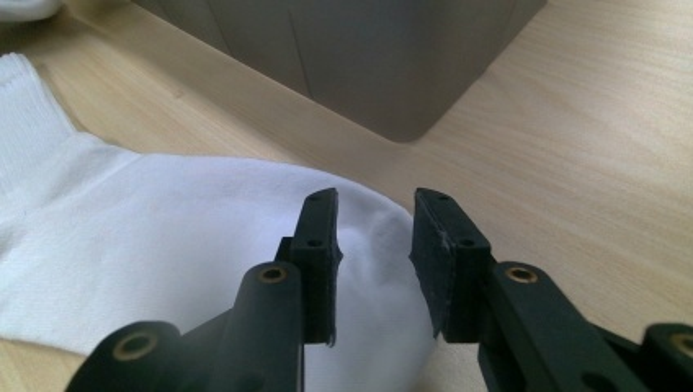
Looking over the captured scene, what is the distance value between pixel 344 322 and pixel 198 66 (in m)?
0.167

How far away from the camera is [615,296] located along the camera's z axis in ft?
0.378

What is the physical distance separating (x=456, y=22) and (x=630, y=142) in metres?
0.099

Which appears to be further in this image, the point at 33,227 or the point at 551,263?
the point at 33,227

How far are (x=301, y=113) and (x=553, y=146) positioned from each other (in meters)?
0.112

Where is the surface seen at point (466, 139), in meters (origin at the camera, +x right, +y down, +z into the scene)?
(0.053, -0.025, 0.155)

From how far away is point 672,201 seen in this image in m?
0.132

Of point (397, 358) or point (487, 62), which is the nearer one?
point (397, 358)

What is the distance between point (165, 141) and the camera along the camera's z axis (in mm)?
167

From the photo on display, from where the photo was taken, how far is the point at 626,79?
0.551 ft

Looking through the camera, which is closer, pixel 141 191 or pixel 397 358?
pixel 397 358

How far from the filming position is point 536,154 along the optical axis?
148 mm

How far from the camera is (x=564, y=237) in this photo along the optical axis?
0.127 m

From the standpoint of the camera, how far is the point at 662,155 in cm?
14.3

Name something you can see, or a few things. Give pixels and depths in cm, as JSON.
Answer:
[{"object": "flat white ribbed sock", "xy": [180, 229], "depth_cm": 14.1}]

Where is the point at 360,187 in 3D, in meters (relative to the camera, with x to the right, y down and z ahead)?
(0.006, -0.004, 0.136)

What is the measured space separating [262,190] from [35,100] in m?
0.150

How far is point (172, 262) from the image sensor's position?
5.25 inches
